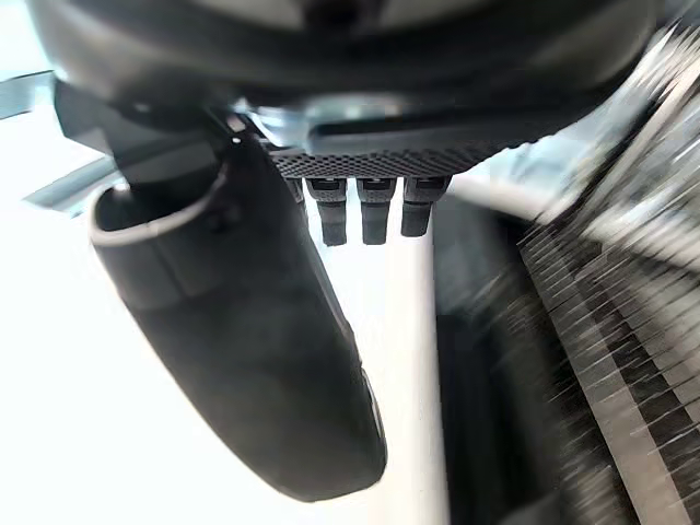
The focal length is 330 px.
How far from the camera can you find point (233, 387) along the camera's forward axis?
0.197 feet

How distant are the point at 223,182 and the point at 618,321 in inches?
20.72

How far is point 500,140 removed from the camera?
0.190 ft

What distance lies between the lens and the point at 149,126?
0.161 feet

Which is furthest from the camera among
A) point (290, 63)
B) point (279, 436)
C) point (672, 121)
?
point (672, 121)

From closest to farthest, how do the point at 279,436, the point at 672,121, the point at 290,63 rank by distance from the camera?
the point at 290,63, the point at 279,436, the point at 672,121

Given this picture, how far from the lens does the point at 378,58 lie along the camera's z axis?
0.142 ft

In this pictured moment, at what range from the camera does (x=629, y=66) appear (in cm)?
5.0

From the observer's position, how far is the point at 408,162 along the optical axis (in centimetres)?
7.7

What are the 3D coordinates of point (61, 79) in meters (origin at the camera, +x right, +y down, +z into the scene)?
(-0.042, -0.027, 0.047)

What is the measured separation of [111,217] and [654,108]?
0.63m

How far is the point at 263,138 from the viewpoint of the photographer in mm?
62

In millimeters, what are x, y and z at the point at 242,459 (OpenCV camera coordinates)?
(-23, 41, 69)

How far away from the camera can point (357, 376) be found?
0.07m

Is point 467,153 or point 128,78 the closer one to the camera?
point 128,78

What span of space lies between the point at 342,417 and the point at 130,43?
0.237 feet

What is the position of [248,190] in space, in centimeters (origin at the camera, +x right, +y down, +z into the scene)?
(-1.7, -1.2, 5.3)

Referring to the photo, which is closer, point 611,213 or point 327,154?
point 327,154

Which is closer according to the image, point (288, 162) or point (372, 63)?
point (372, 63)

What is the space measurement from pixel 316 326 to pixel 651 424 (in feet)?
1.34

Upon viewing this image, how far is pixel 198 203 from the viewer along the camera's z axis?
50 mm

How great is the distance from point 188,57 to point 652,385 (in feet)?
1.57

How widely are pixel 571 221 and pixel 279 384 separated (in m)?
0.65
